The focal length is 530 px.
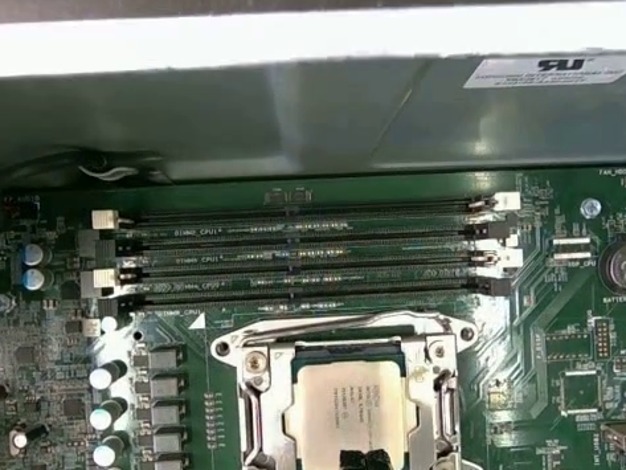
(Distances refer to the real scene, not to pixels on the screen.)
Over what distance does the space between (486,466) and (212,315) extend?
12.2 cm

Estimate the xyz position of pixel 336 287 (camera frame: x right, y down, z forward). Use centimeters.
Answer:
(0.9, 2.0, 19.9)

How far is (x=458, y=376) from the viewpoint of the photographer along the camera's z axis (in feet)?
0.657

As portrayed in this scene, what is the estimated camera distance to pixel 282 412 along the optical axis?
0.631 feet

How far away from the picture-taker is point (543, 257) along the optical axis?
203 mm

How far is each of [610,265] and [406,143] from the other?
102 millimetres

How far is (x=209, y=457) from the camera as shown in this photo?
0.198 metres

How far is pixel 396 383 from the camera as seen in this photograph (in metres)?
0.192

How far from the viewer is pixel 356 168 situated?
0.647 ft

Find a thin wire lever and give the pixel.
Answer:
(342, 322)

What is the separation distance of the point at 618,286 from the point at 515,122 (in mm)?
103

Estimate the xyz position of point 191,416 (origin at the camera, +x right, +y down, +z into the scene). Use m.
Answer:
(-0.046, 0.069, 0.198)

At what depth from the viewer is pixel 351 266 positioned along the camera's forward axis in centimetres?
19.9

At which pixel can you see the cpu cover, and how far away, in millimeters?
(258, 426), 194 millimeters

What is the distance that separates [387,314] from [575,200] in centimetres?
8.7

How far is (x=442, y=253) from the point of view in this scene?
20.0cm
